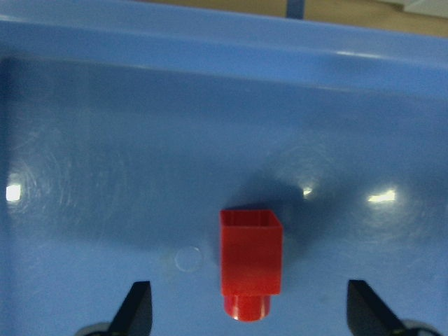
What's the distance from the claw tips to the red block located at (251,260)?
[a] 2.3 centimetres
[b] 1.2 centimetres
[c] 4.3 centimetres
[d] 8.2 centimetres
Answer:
b
